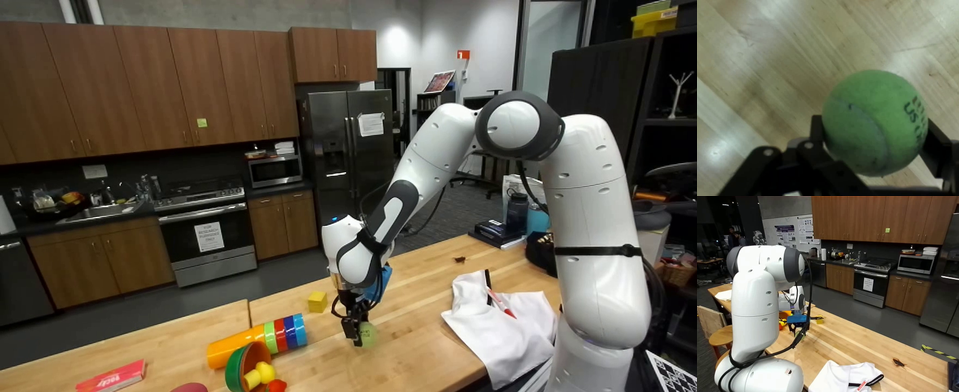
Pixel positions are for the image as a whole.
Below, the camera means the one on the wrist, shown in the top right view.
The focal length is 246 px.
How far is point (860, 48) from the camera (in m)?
0.22
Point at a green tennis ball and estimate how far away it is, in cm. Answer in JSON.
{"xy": [873, 120], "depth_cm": 12.1}
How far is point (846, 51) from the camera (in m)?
0.22
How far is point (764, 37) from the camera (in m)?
0.21
